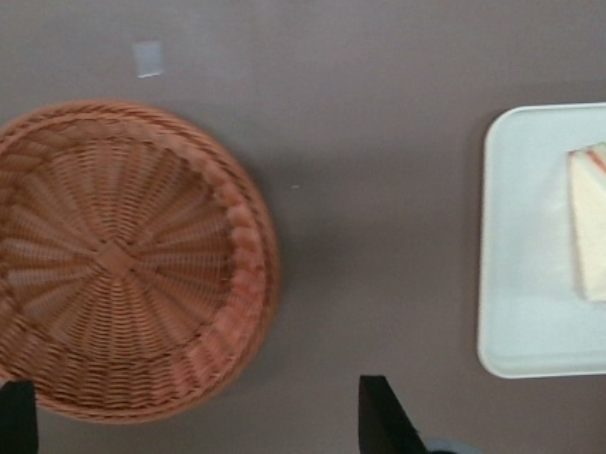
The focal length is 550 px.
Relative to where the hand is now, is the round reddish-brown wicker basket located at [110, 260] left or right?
left
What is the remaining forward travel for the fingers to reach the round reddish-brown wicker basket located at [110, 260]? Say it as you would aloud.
three hundred forty-six millimetres
